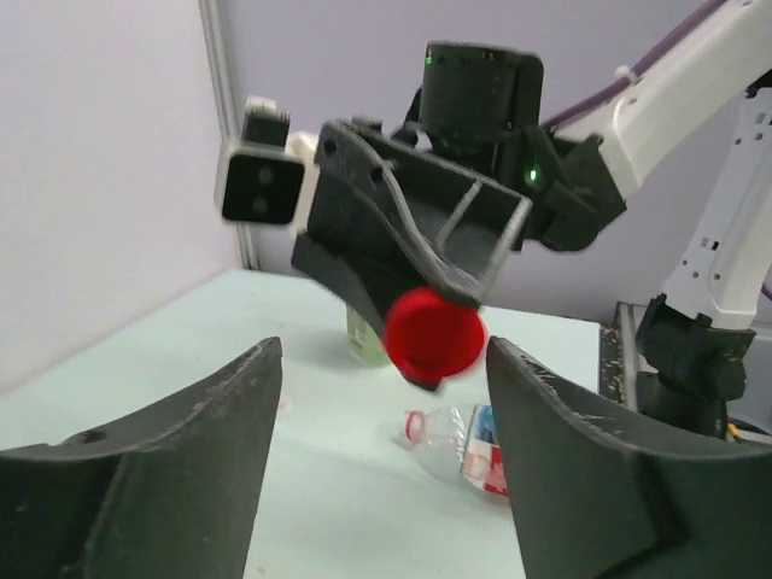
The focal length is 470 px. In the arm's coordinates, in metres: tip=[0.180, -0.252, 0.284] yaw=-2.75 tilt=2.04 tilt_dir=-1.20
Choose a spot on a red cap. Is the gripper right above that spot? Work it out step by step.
Red cap: at (436, 337)
Going straight down, the gripper lands at: (384, 351)
Offset right in the image ~ 0.016 m
Offset up in the image ~ 0.003 m
Image right, in the arm's axes = (cos(yaw), sin(yaw)) = (cos(-2.75), sin(-2.75)) = (-0.924, -0.382)
Image up, in the arm's axes = (-sin(yaw), cos(yaw)) = (0.382, -0.924)
Move = offset right * image right + offset up * image up = 0.016 * (-0.924, -0.382) + 0.003 * (0.382, -0.924) = (-0.014, -0.009) m
New position = tip + move = (0.180, -0.252) + (-0.014, -0.009) = (0.166, -0.261) m
Distance to move = sqrt((-0.014)**2 + (-0.009)**2) = 0.017 m
Lined up (within 0.02 m)? 0.017 < 0.02, so yes
